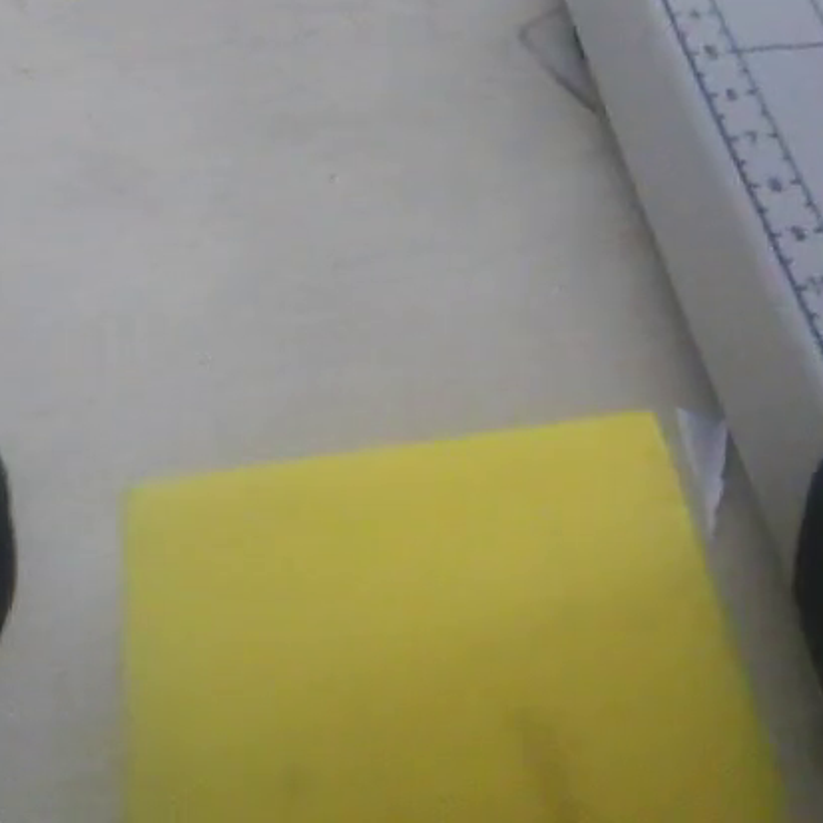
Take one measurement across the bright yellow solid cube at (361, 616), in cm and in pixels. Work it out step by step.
Real size: about 5.8 cm
Endpoints: (126, 616), (726, 616)
Apparent size = 726 - 126 = 600 px
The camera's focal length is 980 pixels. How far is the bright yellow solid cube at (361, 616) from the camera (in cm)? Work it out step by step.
Distance = focal length * real size / apparent size = 980 * 5.8 / 600 = 9.5 cm
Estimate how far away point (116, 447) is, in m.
0.167
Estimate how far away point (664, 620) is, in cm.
9.7
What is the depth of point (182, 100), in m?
0.212
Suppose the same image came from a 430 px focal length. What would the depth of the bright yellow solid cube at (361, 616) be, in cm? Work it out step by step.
Distance = focal length * real size / apparent size = 430 * 5.8 / 600 = 4.2 cm
